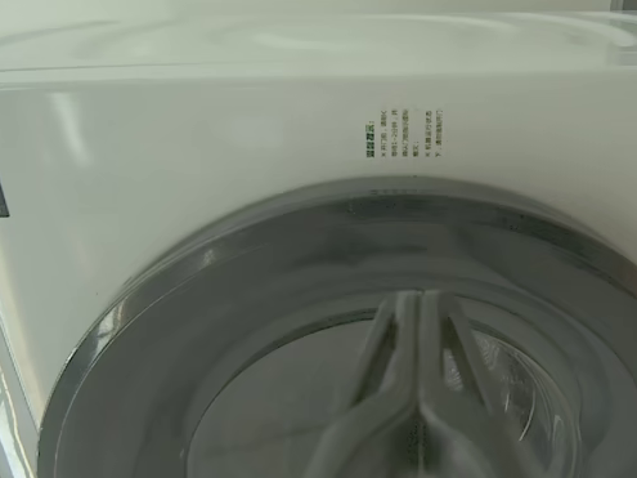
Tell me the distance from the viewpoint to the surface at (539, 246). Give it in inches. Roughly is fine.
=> I'd estimate 15 inches.
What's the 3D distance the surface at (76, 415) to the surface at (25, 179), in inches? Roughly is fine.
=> Approximately 6 inches.
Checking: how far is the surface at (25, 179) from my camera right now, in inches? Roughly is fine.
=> 16 inches, roughly.
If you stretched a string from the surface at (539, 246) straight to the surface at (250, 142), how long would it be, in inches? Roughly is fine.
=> 7 inches
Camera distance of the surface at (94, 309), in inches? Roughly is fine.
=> I'd estimate 17 inches.
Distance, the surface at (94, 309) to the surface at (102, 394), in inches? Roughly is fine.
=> ~2 inches
